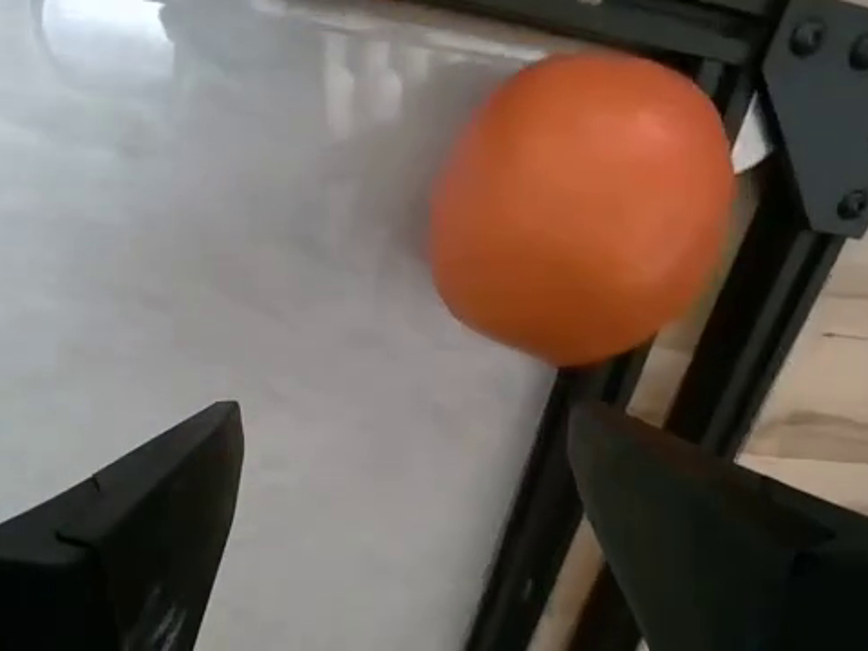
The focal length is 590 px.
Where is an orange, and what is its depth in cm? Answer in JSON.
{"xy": [584, 188], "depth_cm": 12.7}
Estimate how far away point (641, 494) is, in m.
0.084
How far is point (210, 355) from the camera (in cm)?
20.0
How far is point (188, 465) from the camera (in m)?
0.080
